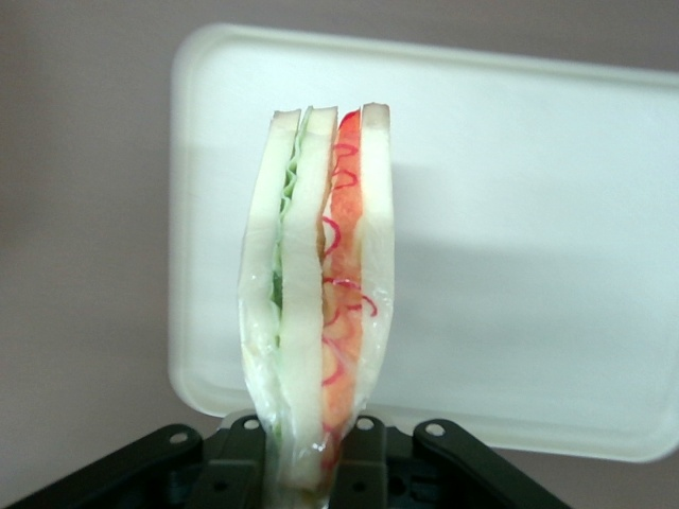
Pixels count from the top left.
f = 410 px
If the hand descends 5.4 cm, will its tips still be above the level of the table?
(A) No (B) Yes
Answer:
(B) Yes
